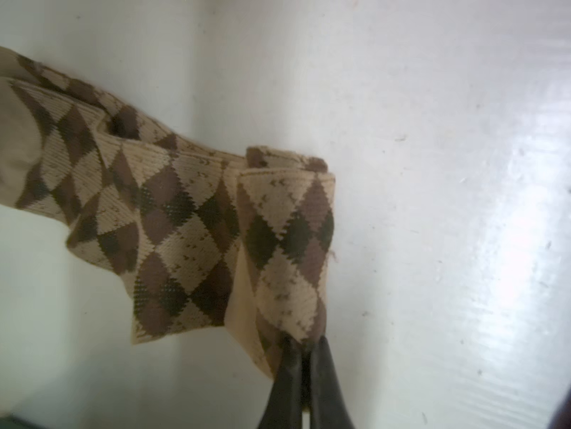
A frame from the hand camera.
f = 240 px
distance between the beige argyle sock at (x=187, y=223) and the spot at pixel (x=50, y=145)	0.108 meters
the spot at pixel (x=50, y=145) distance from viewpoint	0.153 meters
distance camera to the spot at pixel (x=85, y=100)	0.144 meters
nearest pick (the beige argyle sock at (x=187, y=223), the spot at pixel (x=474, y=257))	the spot at pixel (x=474, y=257)
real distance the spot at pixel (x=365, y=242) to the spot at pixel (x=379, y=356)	0.050 meters
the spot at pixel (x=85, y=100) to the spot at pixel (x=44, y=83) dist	0.030 meters
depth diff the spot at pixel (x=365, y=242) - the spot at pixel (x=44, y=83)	-0.049 meters
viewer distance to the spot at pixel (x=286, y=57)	0.109 meters
